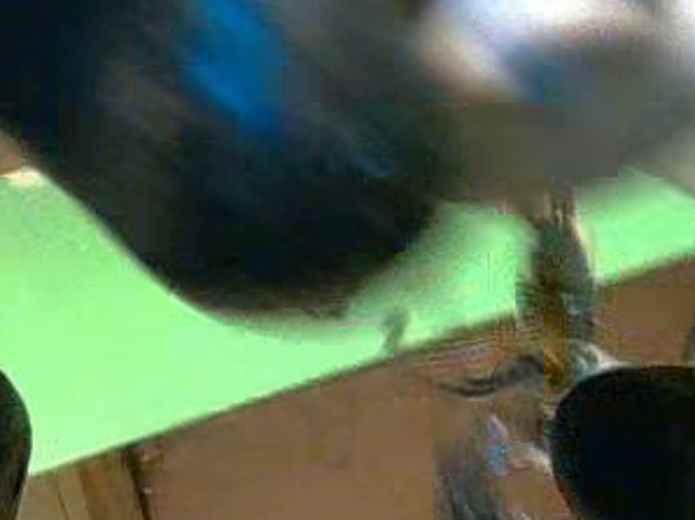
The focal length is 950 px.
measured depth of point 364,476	0.696m
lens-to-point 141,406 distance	0.610m
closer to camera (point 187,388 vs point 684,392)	Point 684,392
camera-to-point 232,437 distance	0.618m
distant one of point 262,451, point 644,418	Point 262,451
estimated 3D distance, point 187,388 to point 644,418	0.553m
